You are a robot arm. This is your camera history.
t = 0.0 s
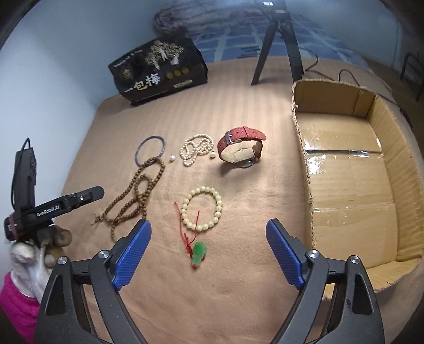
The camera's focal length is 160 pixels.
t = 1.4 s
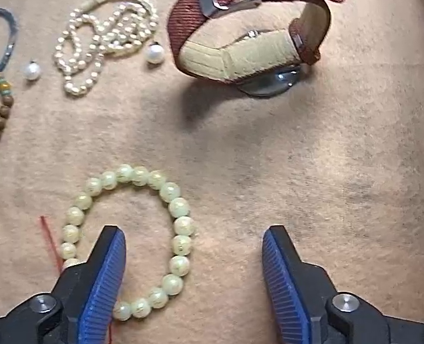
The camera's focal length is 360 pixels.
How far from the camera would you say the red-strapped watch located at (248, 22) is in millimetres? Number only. 150
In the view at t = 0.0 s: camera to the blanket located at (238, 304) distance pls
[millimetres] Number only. 144
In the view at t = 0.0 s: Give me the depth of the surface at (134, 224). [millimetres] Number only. 236
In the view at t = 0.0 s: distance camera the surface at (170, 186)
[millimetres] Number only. 246
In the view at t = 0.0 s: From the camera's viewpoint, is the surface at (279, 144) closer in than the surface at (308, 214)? No
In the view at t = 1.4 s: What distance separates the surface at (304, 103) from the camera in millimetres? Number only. 137
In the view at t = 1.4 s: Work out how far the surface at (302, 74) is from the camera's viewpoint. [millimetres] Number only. 139
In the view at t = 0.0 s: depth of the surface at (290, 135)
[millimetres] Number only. 218
